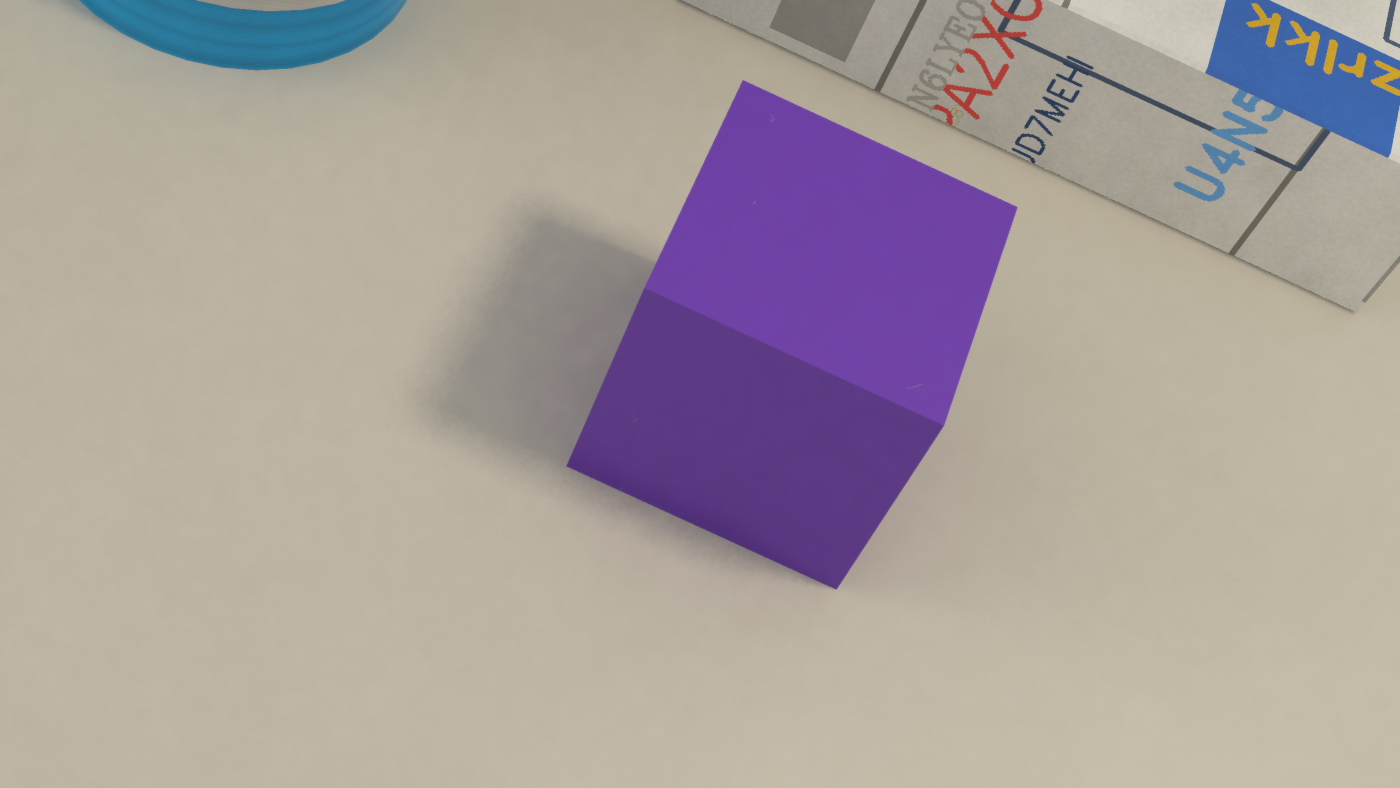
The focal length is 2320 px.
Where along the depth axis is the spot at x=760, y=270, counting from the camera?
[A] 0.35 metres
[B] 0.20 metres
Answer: A
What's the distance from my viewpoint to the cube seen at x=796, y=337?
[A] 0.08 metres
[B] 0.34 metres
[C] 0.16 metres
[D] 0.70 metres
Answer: B
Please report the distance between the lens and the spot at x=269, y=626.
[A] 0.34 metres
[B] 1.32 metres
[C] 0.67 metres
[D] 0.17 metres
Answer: A
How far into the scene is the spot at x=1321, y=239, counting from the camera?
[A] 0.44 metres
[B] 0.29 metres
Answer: A
